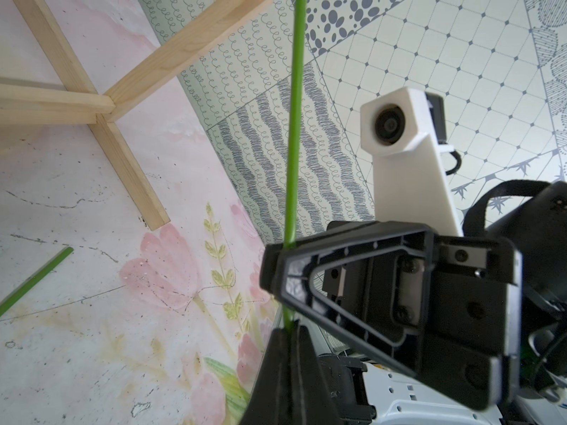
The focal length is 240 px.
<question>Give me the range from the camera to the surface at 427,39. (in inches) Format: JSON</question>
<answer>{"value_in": 16.9}</answer>
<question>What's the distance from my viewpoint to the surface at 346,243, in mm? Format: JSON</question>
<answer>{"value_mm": 99}</answer>
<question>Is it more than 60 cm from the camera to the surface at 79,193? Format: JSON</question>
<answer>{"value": false}</answer>
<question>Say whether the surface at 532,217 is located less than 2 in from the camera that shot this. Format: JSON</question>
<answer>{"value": false}</answer>
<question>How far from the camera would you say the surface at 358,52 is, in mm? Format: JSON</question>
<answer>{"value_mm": 460}</answer>
